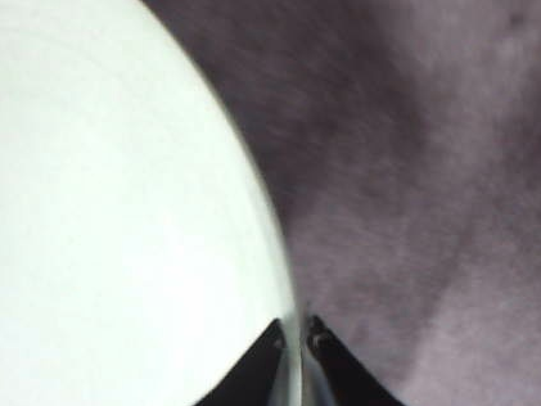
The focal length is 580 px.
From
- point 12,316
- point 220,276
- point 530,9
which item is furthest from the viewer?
point 12,316

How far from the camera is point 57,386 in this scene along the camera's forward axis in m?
0.19

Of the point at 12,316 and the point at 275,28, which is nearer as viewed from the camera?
the point at 275,28

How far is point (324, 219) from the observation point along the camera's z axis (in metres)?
0.17

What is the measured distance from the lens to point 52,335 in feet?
0.62

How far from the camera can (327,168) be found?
17.1cm

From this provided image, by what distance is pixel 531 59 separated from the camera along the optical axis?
0.14 meters

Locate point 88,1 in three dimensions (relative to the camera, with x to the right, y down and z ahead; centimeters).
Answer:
(-4.7, -5.2, 15.4)

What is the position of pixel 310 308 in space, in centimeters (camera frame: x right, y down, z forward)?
(1.3, 3.4, 18.2)

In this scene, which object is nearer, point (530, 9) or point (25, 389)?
point (530, 9)

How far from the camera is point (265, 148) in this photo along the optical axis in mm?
180

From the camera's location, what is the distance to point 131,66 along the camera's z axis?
0.513 feet

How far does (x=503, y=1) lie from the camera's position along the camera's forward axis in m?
0.14

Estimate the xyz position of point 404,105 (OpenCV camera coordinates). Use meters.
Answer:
(0.037, -0.027, 0.158)

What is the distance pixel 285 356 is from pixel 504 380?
82 millimetres

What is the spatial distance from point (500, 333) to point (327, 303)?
0.05 m

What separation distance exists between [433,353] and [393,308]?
0.02 meters

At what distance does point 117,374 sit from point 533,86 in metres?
0.14

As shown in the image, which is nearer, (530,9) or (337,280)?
(530,9)

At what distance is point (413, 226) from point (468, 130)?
1.20 inches

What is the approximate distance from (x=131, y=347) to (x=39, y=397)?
4.4 cm

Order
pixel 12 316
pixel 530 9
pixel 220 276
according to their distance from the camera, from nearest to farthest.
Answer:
pixel 530 9 → pixel 220 276 → pixel 12 316

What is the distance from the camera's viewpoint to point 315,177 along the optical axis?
0.570ft
